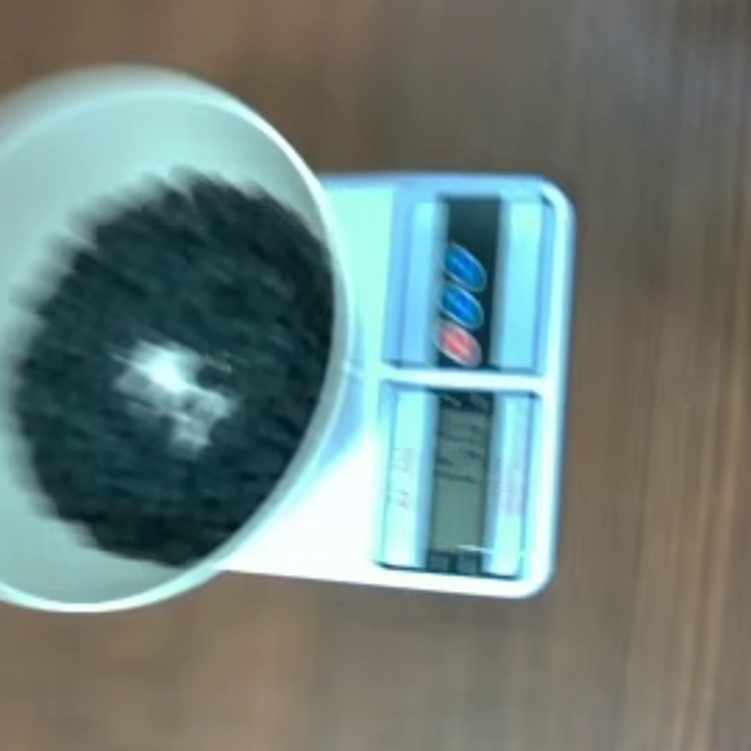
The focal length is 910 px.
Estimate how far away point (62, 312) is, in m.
0.33
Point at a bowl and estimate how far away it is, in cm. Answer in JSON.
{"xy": [115, 129], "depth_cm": 29.9}
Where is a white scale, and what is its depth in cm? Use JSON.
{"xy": [424, 513], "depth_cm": 32.0}
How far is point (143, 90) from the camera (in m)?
0.28
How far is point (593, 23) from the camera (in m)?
0.34
